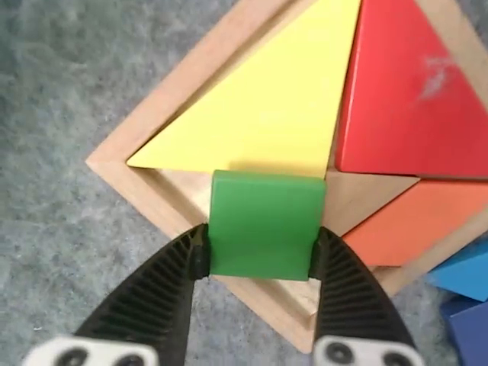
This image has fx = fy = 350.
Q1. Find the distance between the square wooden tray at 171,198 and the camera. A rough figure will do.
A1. 13 centimeters

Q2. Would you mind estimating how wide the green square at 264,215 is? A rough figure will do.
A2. 3 centimeters

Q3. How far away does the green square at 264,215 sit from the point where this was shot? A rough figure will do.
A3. 11 centimeters

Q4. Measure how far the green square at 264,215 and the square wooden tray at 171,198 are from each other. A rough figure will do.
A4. 4 centimeters

